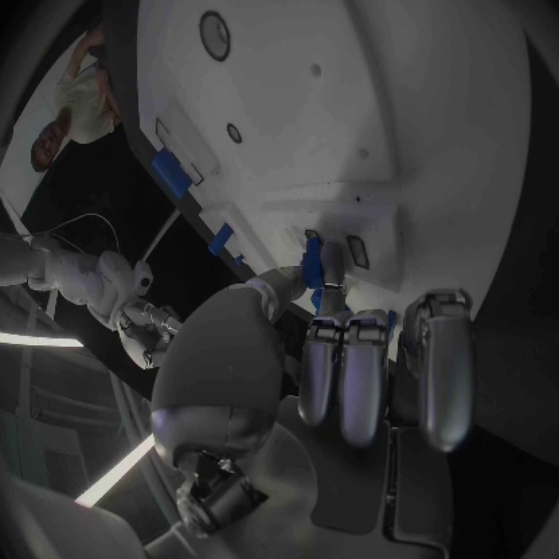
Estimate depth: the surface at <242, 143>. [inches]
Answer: It's roughly 4.2 in from the lens.
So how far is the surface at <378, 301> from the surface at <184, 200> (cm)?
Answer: Looks like 45.0 cm.
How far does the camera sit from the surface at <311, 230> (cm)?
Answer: It's roughly 12.7 cm from the lens.
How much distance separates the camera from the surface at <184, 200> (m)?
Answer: I'd estimate 0.409 m.
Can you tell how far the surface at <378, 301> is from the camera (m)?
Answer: 0.146 m.
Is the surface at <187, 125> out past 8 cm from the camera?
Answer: Yes.
